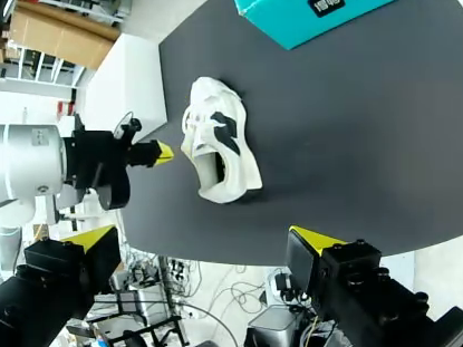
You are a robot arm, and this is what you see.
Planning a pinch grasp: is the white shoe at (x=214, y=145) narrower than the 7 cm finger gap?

nope

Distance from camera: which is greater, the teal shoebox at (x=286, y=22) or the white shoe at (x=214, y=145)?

the white shoe

